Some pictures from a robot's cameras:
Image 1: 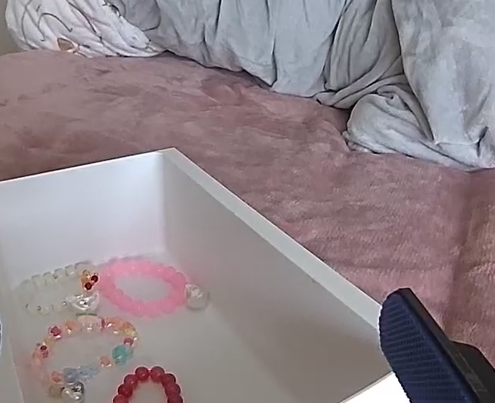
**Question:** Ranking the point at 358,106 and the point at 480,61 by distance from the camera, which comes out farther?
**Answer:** the point at 358,106

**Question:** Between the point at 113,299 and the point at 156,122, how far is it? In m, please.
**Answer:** 0.367 m

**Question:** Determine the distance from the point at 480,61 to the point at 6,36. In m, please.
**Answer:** 2.290 m

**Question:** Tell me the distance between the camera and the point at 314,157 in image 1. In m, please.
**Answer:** 0.622 m

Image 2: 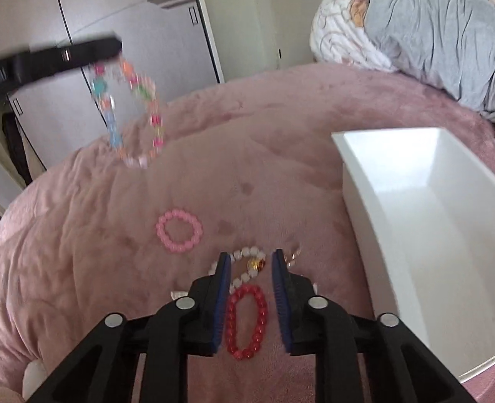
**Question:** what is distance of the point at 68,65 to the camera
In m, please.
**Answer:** 0.091 m

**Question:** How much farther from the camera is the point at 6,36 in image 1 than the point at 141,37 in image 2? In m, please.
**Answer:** 0.895 m

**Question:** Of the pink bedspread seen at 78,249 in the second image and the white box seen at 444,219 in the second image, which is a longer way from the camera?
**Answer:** the pink bedspread

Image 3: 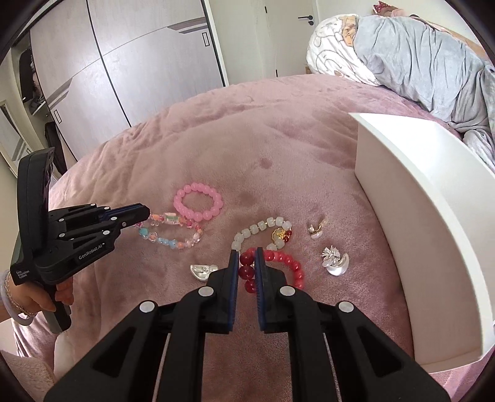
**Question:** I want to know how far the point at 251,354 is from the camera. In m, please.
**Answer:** 0.125 m

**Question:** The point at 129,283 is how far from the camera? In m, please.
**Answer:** 0.183 m

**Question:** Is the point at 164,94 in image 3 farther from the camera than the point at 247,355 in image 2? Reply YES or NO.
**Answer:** YES

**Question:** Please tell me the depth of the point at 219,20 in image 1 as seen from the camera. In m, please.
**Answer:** 0.813 m

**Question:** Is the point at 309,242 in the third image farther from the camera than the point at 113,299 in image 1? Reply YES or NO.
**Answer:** NO

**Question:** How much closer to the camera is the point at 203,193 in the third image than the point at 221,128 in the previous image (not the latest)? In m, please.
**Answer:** 0.226 m

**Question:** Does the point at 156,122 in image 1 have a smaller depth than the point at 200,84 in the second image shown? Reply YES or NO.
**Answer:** YES

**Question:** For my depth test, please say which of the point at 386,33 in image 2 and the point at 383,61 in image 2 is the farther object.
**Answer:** the point at 383,61 in image 2

